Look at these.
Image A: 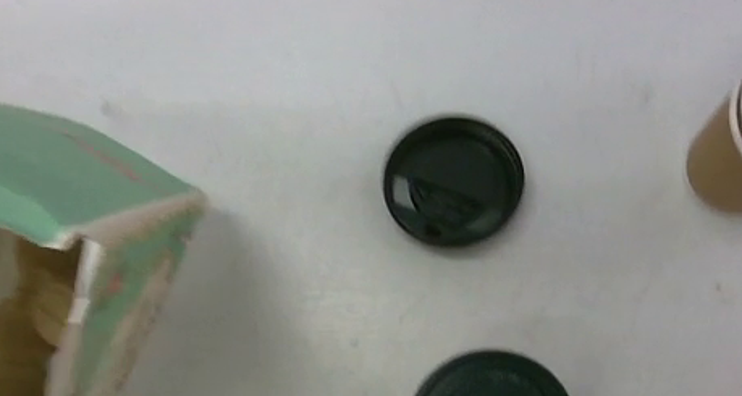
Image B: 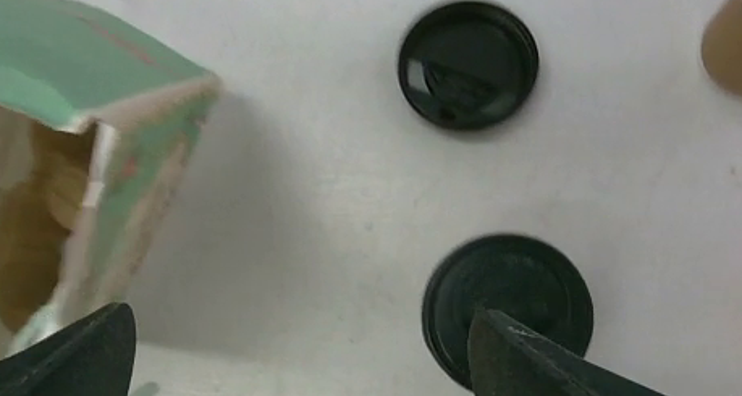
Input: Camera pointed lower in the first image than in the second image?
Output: No.
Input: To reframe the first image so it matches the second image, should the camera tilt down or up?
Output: Down.
